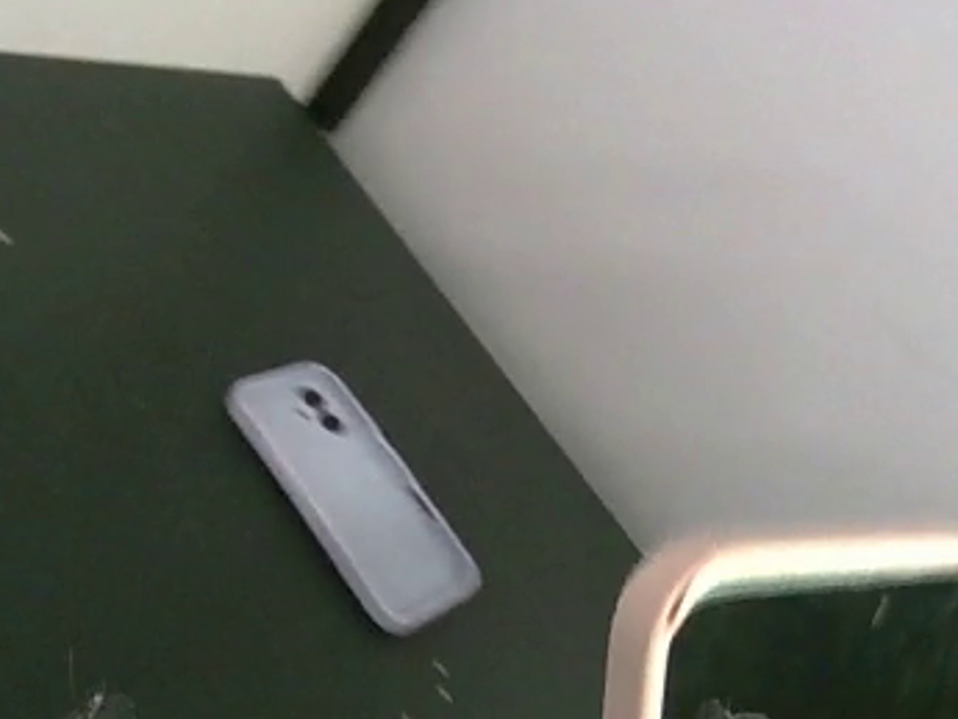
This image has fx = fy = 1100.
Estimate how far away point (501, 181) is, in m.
0.802
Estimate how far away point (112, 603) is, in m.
0.446
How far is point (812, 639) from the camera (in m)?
0.162
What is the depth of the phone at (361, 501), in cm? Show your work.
Physical size ~ 16.0 cm
Edge pixels: (269, 369), (440, 615)
Size in pixels = sqrt((440 - 269)**2 + (615 - 369)**2) = 300 px
Depth = focal length * physical size / size in pixels = 1100 * 16.0 / 300 = 58.7 cm
